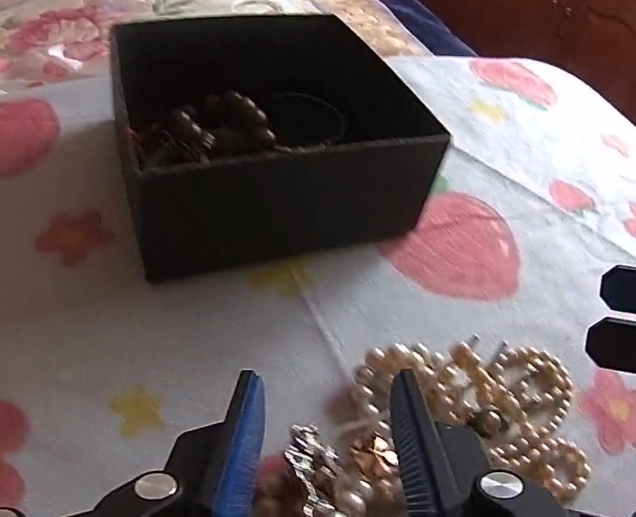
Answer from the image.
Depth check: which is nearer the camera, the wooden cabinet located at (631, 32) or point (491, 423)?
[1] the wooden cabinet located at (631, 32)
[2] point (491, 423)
[2] point (491, 423)
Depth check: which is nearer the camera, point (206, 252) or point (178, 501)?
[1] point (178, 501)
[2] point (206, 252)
[1] point (178, 501)
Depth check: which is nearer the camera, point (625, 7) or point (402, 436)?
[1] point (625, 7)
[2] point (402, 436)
[2] point (402, 436)
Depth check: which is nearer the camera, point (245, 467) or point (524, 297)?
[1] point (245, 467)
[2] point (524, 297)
[1] point (245, 467)
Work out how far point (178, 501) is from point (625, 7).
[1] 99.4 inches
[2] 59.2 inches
[2] 59.2 inches
